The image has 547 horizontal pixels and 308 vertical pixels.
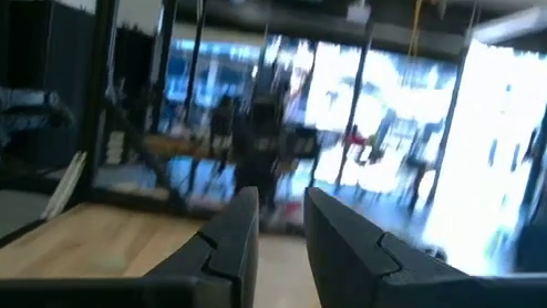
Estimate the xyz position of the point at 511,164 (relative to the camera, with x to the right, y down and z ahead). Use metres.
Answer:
(2.841, 0.123, 4.454)

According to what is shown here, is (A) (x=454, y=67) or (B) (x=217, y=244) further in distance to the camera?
(A) (x=454, y=67)

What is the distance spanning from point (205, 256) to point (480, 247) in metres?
4.24

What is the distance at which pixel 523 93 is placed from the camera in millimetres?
4383

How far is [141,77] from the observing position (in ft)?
9.26

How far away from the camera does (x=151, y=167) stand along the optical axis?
76.5 centimetres

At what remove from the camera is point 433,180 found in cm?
463.1

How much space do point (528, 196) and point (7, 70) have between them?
562.0cm

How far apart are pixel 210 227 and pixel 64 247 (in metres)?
0.58

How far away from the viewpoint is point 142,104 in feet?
8.36

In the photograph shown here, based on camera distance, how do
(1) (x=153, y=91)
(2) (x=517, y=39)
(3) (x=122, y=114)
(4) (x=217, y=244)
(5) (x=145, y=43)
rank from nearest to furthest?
(4) (x=217, y=244), (3) (x=122, y=114), (1) (x=153, y=91), (5) (x=145, y=43), (2) (x=517, y=39)

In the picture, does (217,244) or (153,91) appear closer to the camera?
(217,244)

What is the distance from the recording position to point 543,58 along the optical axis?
14.150 feet

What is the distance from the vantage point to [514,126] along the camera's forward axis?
443.7 cm

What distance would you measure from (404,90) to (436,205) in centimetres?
149.8

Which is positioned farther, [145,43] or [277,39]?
[277,39]

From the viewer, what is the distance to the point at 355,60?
174.91 inches

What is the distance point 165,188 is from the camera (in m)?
0.77

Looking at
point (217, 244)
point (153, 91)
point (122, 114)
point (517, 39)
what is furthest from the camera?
point (517, 39)

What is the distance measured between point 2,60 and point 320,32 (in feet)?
11.37

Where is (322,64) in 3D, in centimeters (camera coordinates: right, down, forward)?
(59.7, -109.6, 444.8)

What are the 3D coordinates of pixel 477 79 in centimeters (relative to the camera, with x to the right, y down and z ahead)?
(244.2, -89.9, 441.4)

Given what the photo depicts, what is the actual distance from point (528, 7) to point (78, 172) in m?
5.18
